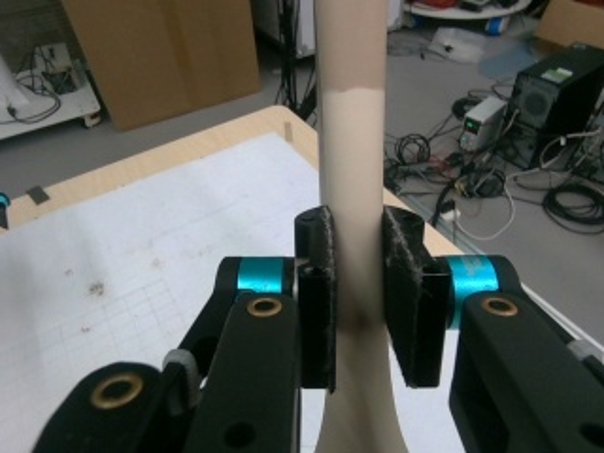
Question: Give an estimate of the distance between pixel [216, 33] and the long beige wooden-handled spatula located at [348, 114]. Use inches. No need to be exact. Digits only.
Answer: 79

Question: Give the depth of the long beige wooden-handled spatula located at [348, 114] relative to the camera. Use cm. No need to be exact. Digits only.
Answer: 9

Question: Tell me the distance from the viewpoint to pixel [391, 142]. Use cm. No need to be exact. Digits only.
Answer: 179

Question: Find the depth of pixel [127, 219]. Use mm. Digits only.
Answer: 575

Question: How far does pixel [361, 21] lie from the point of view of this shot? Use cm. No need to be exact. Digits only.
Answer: 8

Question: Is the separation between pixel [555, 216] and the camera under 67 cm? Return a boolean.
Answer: false

